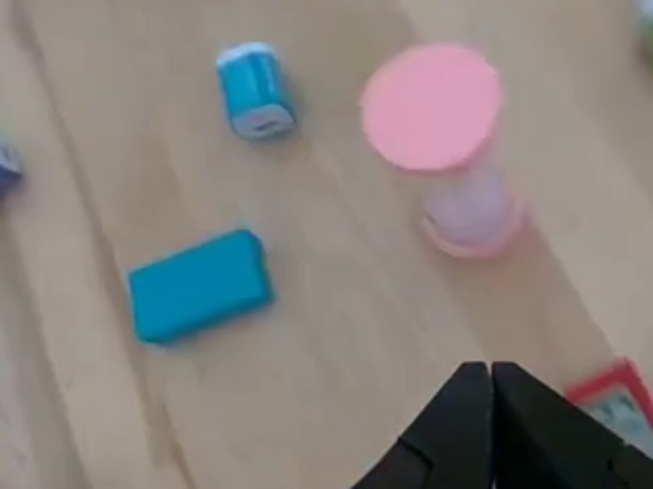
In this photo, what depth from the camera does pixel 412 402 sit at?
10.46 inches

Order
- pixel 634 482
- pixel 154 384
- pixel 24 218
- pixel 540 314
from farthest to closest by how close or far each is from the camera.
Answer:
pixel 24 218, pixel 154 384, pixel 540 314, pixel 634 482

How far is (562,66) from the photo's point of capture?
29.0 centimetres

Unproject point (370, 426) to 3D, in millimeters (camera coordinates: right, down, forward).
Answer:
(19, 76, 269)

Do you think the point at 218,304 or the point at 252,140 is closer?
the point at 218,304

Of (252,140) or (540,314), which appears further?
(252,140)

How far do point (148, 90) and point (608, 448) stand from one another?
33.9cm

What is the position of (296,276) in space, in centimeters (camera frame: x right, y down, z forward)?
(-1.3, 1.5, 30.2)

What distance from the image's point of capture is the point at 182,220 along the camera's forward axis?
333mm

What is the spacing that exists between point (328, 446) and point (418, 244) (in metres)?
0.095

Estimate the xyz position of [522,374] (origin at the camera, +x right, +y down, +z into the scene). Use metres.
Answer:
(0.030, 0.020, 0.095)

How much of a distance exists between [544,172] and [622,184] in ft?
0.111

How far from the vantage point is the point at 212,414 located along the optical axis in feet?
0.968

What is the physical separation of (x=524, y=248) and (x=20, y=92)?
29.6 centimetres

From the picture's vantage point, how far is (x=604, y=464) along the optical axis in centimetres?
6.4

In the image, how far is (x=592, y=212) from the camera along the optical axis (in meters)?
0.264

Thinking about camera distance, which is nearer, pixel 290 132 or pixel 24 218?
pixel 290 132

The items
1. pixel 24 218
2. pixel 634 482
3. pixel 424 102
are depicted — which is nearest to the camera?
pixel 634 482

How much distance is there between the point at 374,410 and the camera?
27.0 centimetres

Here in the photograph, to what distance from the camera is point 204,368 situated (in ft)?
0.996

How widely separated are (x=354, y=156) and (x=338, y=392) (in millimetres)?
111

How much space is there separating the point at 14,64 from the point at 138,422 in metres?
0.227

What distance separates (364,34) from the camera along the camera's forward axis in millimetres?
332
